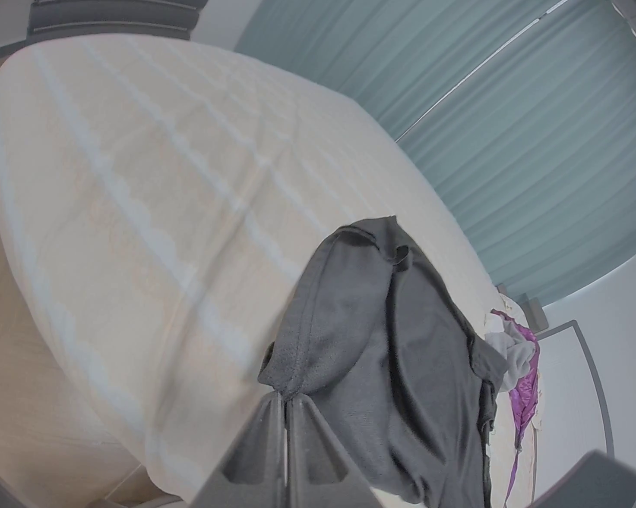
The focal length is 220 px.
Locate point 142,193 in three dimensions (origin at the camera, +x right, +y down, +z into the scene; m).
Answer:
(-0.121, -0.046, 0.127)

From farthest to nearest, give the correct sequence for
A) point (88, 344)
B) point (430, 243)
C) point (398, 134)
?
point (398, 134) > point (430, 243) > point (88, 344)

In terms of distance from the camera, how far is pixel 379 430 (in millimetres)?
155

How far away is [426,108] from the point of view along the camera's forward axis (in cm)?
127.9

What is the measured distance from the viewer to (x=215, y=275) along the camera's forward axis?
0.443ft

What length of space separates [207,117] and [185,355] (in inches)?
9.82

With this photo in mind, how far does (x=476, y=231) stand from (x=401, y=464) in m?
1.702

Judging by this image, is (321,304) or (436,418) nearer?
(321,304)

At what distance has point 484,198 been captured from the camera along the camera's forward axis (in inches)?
52.64

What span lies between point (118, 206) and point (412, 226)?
1.576 ft

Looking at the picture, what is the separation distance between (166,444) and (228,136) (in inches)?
10.74

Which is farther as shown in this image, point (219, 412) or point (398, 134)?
point (398, 134)

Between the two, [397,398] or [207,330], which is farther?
[397,398]

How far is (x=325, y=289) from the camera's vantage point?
18.8cm

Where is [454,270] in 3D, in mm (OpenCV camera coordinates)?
(360, 36, 552)

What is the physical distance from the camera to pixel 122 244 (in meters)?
0.104

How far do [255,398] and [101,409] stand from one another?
88mm

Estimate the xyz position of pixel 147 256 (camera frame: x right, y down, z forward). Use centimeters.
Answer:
(-10.2, -0.1, 11.2)

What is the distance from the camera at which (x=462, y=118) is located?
1.204 meters

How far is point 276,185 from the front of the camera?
0.749 ft

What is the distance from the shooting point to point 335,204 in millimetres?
289

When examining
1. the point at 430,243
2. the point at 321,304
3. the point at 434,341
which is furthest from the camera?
the point at 430,243

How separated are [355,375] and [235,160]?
229mm
